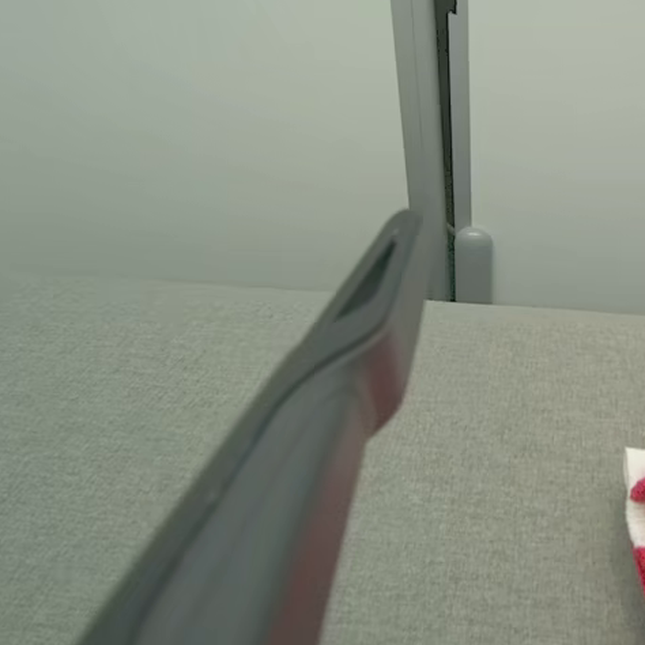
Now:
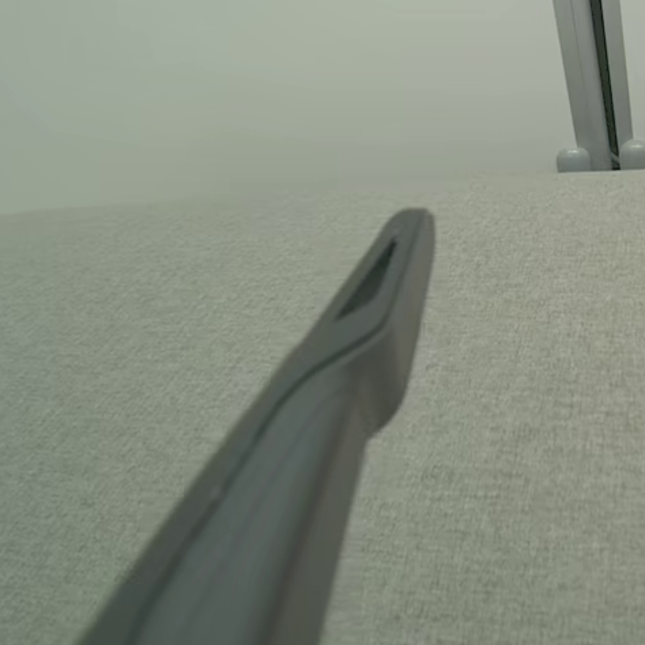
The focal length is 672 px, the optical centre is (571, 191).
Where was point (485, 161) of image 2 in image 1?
[310, 228]
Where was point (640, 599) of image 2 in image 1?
out of view
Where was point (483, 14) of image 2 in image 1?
[320, 78]
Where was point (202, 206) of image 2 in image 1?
out of view
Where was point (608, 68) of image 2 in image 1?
[454, 150]
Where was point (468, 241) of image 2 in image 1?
[219, 410]
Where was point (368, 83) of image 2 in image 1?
[181, 130]
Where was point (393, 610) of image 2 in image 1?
out of view
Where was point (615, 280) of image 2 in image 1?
[369, 499]
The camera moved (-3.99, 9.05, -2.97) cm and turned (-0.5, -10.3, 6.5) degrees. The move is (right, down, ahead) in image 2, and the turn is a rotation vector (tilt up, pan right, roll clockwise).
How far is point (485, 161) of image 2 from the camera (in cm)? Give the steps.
In image 1: (310, 228)
Lens distortion: small
Without the rotation = (310, 228) rotated by (0.5, 10.3, -6.5) degrees = (446, 242)
Disparity in y = 242 - 161 = 81 px
Pixels from centre = 242 - 191 = 51 px
Depth = (focal length · move down - pixels from centre · move ahead) / disparity = (672 · 9.05 - 51 · (-2.97)) / 81 = (6081.6 - (-151.47)) / 81 = 6233.07 / 81 = 77.0 cm
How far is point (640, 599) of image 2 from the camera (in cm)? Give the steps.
In image 1: out of view, so can't triangulate
Depth ≈ 19.0 cm
